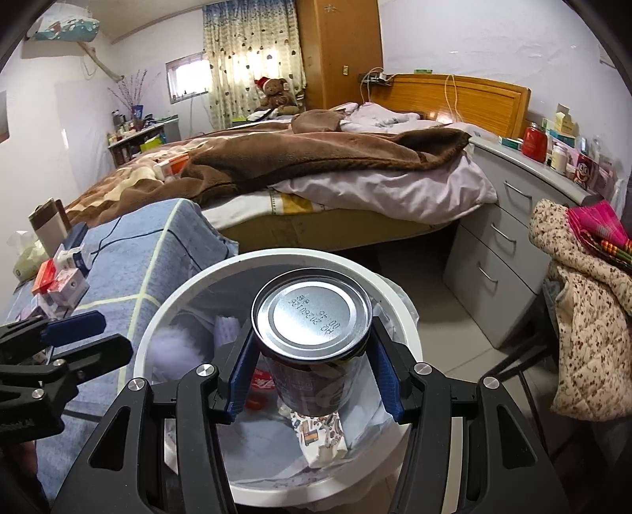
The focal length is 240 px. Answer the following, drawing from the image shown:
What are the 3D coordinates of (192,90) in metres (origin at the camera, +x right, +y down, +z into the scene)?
(-1.292, -1.891, 1.943)

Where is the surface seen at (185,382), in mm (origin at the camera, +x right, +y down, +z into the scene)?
(-43, 41, 68)

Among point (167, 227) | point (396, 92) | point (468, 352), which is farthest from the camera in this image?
point (396, 92)

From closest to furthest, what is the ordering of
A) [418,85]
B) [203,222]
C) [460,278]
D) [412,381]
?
[412,381]
[203,222]
[460,278]
[418,85]

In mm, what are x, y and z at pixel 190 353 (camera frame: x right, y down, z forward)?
(-125, 95, 221)

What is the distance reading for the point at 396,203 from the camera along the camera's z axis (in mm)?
599

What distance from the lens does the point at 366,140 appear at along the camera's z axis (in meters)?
0.660

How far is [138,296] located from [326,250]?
0.544 m

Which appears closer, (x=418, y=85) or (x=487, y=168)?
(x=487, y=168)

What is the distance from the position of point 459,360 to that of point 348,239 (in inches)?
20.79

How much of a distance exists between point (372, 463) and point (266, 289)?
0.391ft

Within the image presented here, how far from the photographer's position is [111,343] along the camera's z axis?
9.2 cm

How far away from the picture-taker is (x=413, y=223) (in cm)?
68.7

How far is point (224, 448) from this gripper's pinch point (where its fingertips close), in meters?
0.174

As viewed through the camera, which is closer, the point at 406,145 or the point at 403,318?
the point at 403,318

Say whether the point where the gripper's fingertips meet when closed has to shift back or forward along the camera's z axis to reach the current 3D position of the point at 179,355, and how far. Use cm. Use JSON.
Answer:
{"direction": "forward", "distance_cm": 7.6}

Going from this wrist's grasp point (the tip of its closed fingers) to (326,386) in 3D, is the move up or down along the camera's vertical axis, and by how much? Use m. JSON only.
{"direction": "down", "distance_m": 0.019}

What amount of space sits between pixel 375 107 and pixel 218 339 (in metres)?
1.689

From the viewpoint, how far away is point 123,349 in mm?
99

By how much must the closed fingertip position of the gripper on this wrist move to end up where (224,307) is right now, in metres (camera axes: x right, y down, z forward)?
(-0.097, 0.014, 0.132)

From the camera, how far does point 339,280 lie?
0.114 m

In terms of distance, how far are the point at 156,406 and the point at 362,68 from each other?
226.1 centimetres

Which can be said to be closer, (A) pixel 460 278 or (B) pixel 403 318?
(B) pixel 403 318

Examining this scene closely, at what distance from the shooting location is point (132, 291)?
23.9 cm

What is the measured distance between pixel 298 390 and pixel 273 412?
0.655ft

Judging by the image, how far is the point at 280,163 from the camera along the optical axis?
614 millimetres

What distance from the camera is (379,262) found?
3.240 feet
